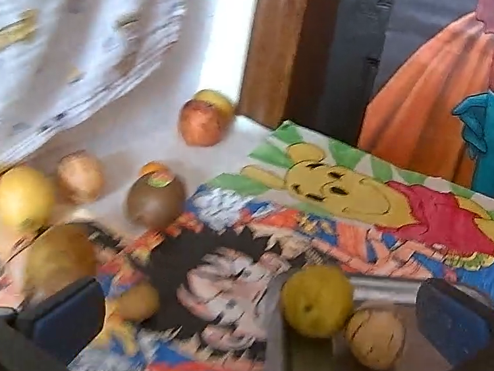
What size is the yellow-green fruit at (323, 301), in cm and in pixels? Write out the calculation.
Real size ≈ 5.2 cm
Edges: (280, 301), (353, 301)
Size in the image = 353 - 280 = 73 px
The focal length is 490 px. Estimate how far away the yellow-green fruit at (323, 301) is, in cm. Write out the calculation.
Depth = focal length · real size / size in the image = 490 · 5.2 / 73 = 34.9 cm
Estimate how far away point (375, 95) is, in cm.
90.1
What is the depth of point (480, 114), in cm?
84.2
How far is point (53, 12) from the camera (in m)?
0.378
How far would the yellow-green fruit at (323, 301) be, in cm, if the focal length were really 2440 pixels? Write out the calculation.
Depth = focal length · real size / size in the image = 2440 · 5.2 / 73 = 173.8 cm
